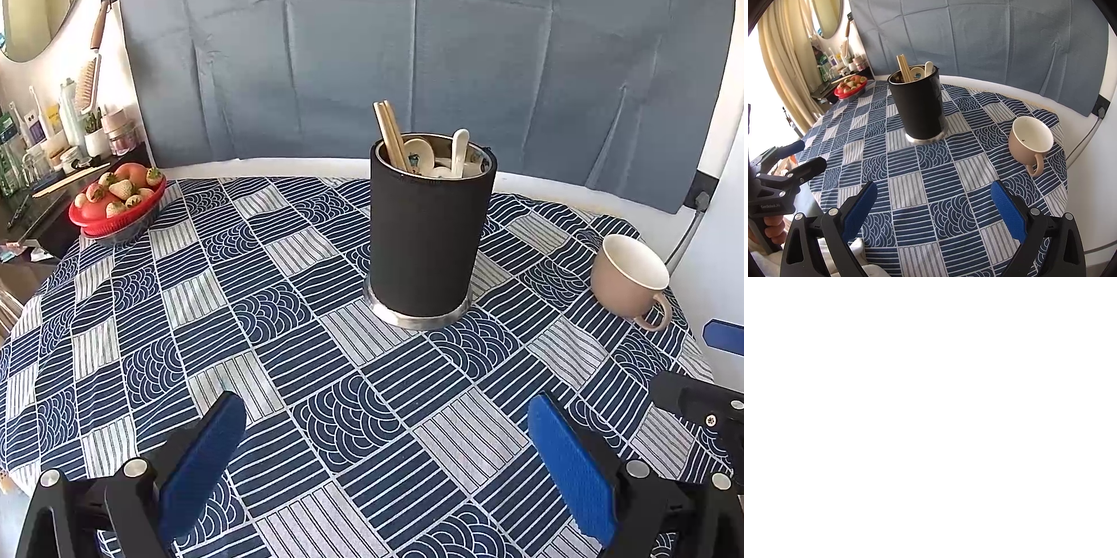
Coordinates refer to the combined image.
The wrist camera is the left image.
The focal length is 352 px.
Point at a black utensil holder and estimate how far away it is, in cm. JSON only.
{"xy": [427, 236], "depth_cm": 27.7}
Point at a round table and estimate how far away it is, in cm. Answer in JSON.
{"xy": [273, 335], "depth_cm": 34.0}
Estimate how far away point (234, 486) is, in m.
0.231
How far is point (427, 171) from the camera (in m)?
0.329
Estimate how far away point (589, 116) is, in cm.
47.0
